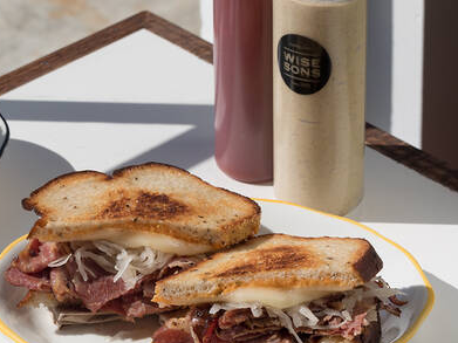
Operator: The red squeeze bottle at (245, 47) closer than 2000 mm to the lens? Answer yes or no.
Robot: yes
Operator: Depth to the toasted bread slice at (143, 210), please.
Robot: 1101 mm
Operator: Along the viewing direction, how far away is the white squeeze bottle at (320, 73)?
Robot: 1125 mm
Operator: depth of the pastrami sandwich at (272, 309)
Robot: 1034 mm
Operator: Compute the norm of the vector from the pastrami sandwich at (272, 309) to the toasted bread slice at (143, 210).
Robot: 111 mm
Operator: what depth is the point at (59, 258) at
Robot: 1096 mm
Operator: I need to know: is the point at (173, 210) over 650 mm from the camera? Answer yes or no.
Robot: yes
